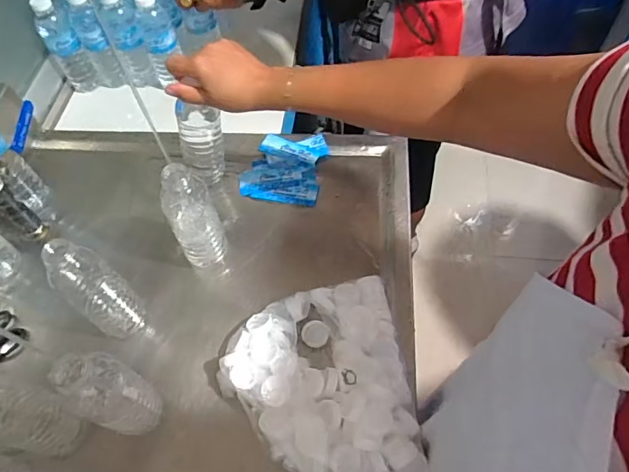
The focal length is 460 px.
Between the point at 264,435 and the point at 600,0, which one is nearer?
the point at 264,435

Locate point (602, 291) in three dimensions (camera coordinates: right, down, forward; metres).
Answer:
(0.167, 0.033, 0.267)

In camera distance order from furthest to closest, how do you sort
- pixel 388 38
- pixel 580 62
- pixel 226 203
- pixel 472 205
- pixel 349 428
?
1. pixel 472 205
2. pixel 388 38
3. pixel 226 203
4. pixel 349 428
5. pixel 580 62

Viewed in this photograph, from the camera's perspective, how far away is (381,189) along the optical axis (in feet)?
2.206

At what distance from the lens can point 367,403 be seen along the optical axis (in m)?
0.470

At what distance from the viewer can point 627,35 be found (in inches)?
57.23

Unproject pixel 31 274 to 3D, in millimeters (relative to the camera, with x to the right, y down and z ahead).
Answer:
(-398, 54, 638)

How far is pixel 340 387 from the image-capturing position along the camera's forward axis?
49.8 centimetres

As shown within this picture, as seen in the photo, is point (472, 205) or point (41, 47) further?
point (472, 205)

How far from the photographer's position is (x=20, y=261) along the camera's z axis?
0.641 m

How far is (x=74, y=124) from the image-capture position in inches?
34.02

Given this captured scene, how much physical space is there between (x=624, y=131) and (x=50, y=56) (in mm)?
881

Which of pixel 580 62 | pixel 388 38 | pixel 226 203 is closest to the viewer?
pixel 580 62

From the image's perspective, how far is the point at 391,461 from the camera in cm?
45.0

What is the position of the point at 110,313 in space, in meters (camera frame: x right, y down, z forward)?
(-0.249, 0.095, 0.554)

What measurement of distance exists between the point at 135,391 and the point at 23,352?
211mm

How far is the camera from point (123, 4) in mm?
764

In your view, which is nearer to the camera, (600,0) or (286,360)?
(286,360)

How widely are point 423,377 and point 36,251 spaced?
1075 mm

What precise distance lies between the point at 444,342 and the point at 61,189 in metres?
1.110

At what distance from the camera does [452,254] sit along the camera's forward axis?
5.788 feet

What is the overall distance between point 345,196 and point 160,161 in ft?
0.980

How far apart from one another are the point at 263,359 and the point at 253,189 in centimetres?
26.5
